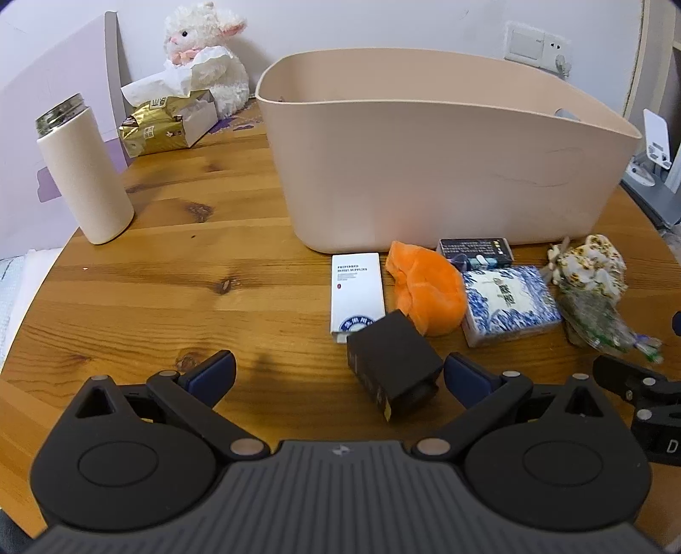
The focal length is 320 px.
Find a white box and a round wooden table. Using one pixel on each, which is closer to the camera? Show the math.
White box: at (356, 293), depth ~ 19.4 cm
Round wooden table: at (170, 277), depth ~ 23.2 cm
Comparison: 19.4 < 23.2
Closer to the camera: white box
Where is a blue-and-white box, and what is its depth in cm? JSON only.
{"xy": [508, 305], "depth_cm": 17.3}
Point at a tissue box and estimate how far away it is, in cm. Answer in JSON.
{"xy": [170, 119], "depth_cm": 37.5}
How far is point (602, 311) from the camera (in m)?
0.153
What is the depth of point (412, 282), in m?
0.181
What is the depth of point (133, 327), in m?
0.201
